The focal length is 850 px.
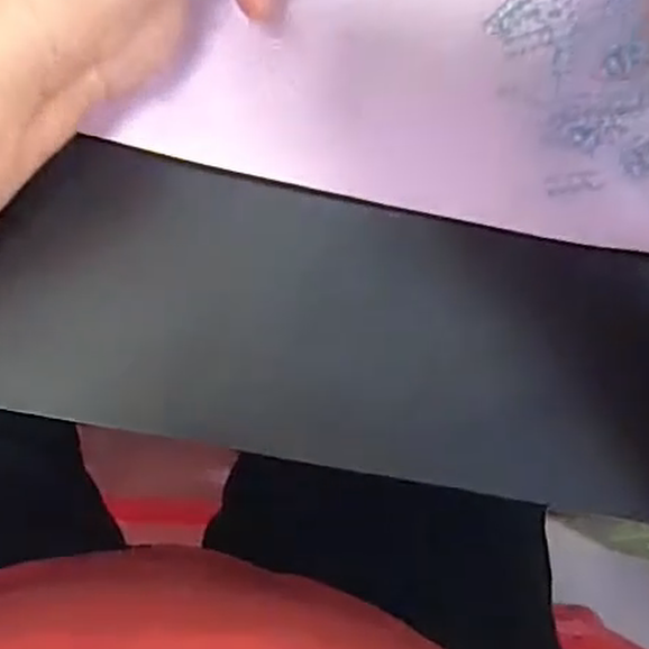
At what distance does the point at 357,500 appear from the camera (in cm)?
46.6

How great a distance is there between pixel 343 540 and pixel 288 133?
0.248m

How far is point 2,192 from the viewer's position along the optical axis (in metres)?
0.223

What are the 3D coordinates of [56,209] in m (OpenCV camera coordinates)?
(-0.092, -0.039, 0.286)

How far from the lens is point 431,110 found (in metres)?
0.307

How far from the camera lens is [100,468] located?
79.2 centimetres

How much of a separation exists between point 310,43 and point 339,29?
0.011 meters

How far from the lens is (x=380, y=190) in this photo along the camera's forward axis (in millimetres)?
298

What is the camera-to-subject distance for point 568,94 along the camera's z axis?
314 millimetres

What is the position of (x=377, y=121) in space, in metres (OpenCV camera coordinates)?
(0.016, -0.068, 0.301)

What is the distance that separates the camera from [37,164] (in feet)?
0.735

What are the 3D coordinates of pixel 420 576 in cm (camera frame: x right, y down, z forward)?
(5.0, 13.6, 45.8)

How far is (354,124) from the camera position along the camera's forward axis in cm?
30.0

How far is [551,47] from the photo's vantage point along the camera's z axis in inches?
12.49
